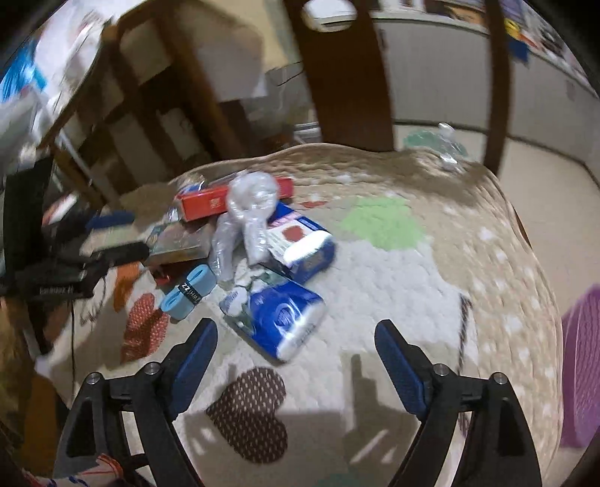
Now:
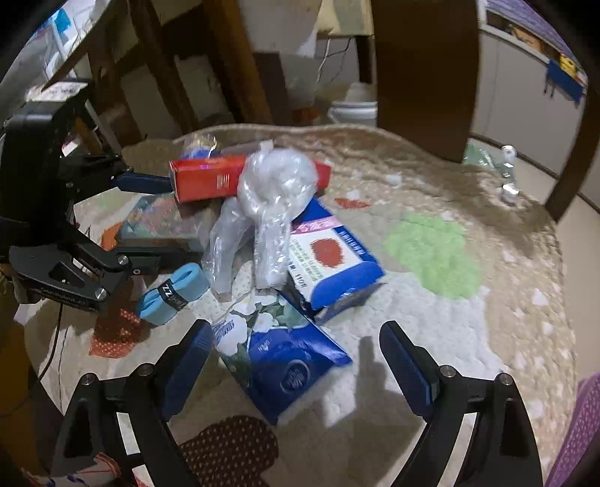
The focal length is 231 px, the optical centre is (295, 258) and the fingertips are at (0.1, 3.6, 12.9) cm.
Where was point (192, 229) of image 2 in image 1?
[197, 241]
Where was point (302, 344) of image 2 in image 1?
[286, 294]
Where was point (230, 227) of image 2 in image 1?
[225, 233]
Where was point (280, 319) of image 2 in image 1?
[268, 281]
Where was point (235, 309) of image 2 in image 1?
[237, 284]
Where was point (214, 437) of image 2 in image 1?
[234, 393]
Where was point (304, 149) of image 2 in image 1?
[272, 171]
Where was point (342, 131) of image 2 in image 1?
[297, 151]
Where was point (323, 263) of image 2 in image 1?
[290, 240]
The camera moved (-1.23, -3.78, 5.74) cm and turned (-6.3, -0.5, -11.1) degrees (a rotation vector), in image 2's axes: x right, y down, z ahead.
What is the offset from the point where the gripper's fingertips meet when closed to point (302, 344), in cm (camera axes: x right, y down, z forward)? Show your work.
Same point in image 1: (286, 294)
Lens distortion: small
Without the rotation = (286, 294) rotated by (6.3, 0.5, 11.1) degrees = (284, 266)
Disparity in y = 266 − 344 = -78 px
Pixels from centre = 266 − 258 = 8 px
Depth = (focal length × move down − pixels from centre × move ahead) ÷ disparity = (231 × (-3.78) − 8 × 5.74) ÷ (-78) = (-873.18 − 45.92) ÷ (-78) = -919.1 ÷ (-78) = 11.8 cm
Right of the camera ≈ 0.4 cm
Down from the camera ≈ 4.6 cm
From the fingertips = (right, down, depth) − fingertips = (0.4, 4.6, 11.8) − (0.1, 3.6, 12.9) = (0.3, 1.0, -1.1) cm
If I closed now, would that point be between the fingertips? yes
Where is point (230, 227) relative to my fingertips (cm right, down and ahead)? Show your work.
Same point in image 1: (225, 233)
Lens distortion: small
Without the rotation = (225, 233) rotated by (6.3, 0.5, 11.1) degrees = (234, 194)
Disparity in y = 194 − 227 = -33 px
Pixels from centre = 194 − 258 = -64 px
Depth = (focal length × move down − pixels from centre × move ahead) ÷ disparity = (231 × (-3.78) − (-64) × 5.74) ÷ (-33) = (-873.18 − (-367.36)) ÷ (-33) = -505.82 ÷ (-33) = 15.3 cm
Right of the camera = (x − centre x) × depth ÷ focal length = (230 − 295) × 15.3 ÷ 231 = -4.3 cm
Down from the camera = (y − centre y) × depth ÷ focal length = (227 − 258) × 15.3 ÷ 231 = -2.1 cm
From the fingertips = (right, down, depth) − fingertips = (-4.3, -2.1, 15.3) − (0.1, 3.6, 12.9) = (-4.4, -5.7, 2.4) cm
If I closed now, would that point be between the fingertips? no
